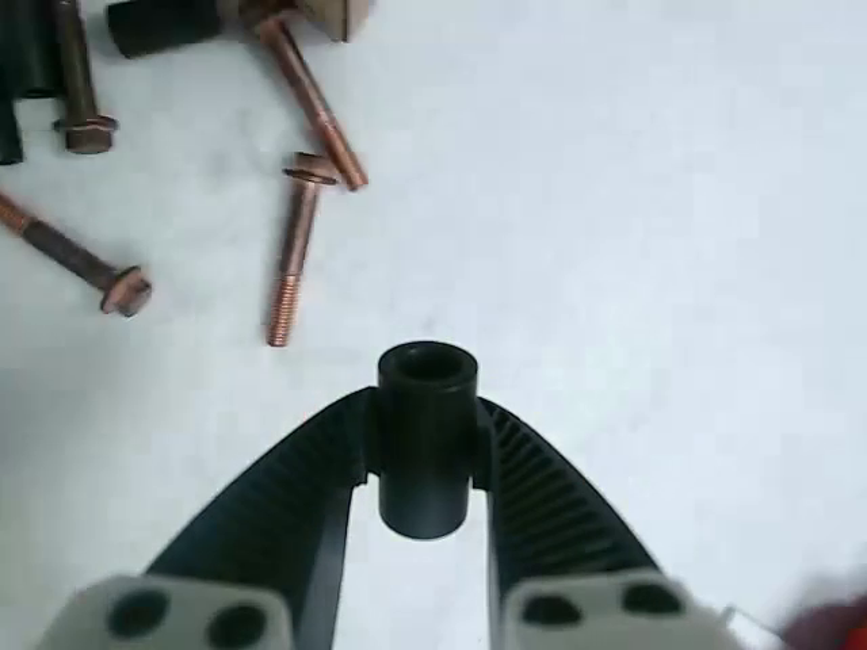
Would you mind estimating how wide the upright black sleeve is (centimetres)? Answer: I'd estimate 2.1 cm.
How long is the upright black sleeve (centimetres)? Answer: Looks like 4.3 cm.
what depth is the upright black sleeve at
I need it in centimetres. Answer: That's 12.0 cm.
